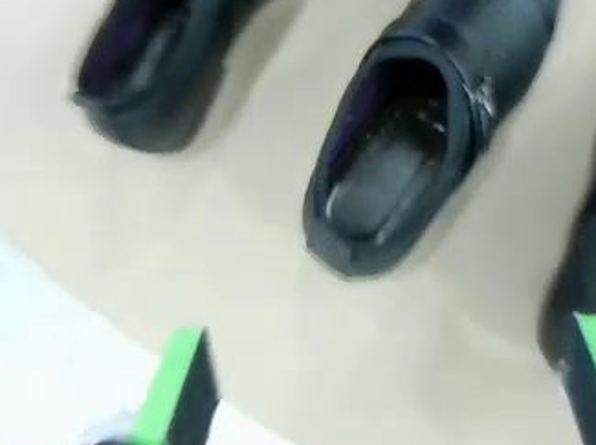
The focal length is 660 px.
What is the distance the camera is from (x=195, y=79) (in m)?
0.386

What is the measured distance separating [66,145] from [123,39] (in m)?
0.129

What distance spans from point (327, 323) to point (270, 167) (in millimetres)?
109

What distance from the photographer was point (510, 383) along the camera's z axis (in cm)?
40.3

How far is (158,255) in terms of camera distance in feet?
1.508

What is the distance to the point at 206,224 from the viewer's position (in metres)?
0.452

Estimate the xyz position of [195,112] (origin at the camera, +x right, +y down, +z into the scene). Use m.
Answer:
(-0.066, -0.068, 0.416)

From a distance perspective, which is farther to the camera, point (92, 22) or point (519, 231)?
point (92, 22)

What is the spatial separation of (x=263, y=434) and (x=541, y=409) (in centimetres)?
26.6

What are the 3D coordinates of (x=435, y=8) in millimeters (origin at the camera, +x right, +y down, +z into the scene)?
(76, -119, 353)

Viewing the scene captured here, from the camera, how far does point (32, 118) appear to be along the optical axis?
48.8 cm

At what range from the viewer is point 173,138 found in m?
0.416

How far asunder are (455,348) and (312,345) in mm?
92

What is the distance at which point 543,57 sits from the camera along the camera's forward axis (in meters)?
0.387

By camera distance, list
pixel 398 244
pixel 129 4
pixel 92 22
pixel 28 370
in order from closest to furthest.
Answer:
pixel 398 244 → pixel 129 4 → pixel 92 22 → pixel 28 370

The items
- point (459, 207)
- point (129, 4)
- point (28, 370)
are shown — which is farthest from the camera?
point (28, 370)

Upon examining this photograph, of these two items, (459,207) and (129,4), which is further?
(459,207)

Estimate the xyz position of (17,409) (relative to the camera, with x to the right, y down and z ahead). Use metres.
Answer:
(-0.295, 0.199, 0.641)

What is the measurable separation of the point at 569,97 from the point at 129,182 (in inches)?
12.04

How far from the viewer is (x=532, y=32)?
370mm

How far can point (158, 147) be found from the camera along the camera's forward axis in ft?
1.374

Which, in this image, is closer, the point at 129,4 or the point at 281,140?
the point at 129,4

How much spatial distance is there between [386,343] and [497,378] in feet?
0.246
